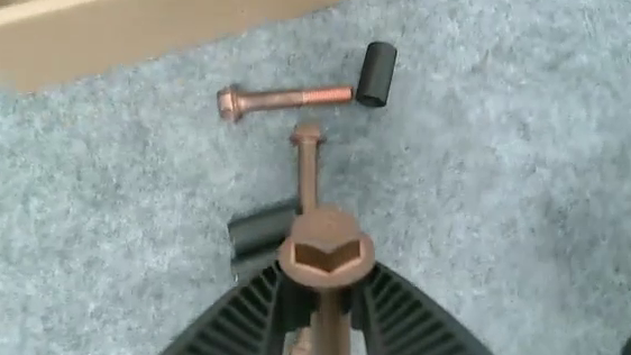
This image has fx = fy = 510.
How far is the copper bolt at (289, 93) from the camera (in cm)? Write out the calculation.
True span: about 6.5 cm
Edge pixels: (217, 106), (333, 86)
Apparent span = sqrt((333 - 217)^2 + (106 - 86)^2) = 118 px
Distance = focal length * true span / apparent span = 510 * 6.5 / 118 = 28.1 cm
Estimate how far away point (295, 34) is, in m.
0.30
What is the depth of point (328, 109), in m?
0.29
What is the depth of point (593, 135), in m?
0.33
